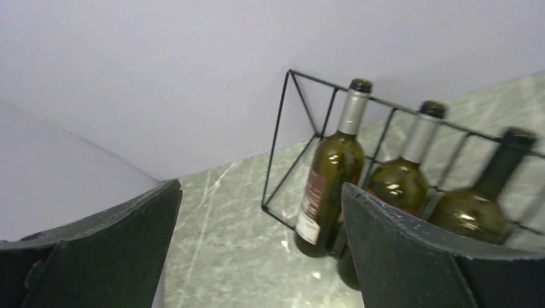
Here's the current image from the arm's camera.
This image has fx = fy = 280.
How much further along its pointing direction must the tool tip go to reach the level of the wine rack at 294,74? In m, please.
0.295
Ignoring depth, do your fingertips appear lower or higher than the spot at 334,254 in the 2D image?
higher
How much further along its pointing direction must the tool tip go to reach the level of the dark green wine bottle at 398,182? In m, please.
0.105
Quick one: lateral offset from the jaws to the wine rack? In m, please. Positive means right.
0.038
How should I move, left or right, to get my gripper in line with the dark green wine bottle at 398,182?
right
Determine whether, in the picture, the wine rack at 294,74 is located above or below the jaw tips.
above
